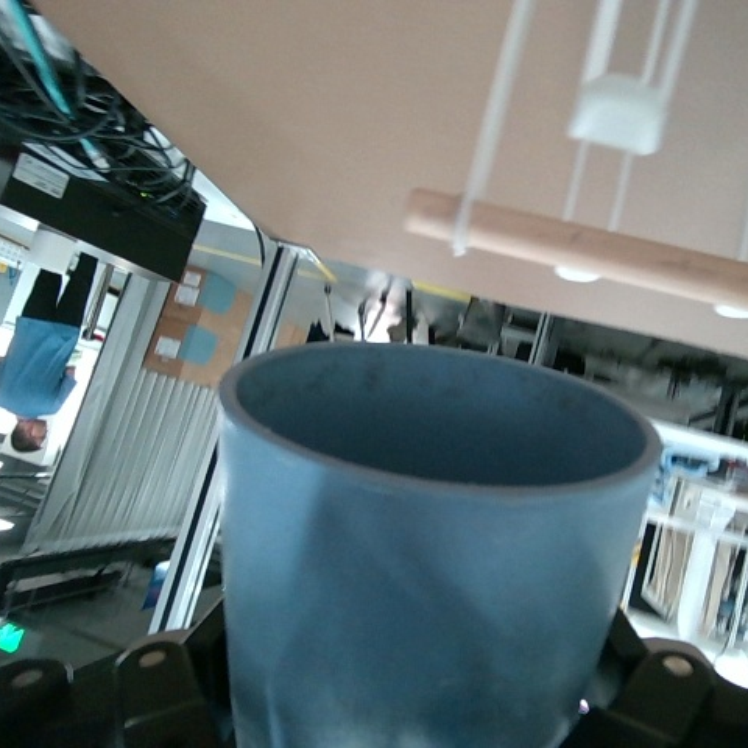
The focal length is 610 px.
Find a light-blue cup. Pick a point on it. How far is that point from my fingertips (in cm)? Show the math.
Where the fingertips would meet: pixel (422, 609), depth ≈ 16.4 cm
Light-blue cup: pixel (432, 505), depth ≈ 9.0 cm
Ahead = object depth − fingertip depth = 9.0 − 16.4 = -7.4 cm
Right of the fingertips ≈ 0.6 cm
Down from the fingertips ≈ -4.4 cm
Total distance = √(ahead² + right² + down²) = √((-7.4)² + 0.6² + (-4.4)²) = 8.6 cm
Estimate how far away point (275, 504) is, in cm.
10.0
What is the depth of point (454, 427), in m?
0.155
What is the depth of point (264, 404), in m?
0.126
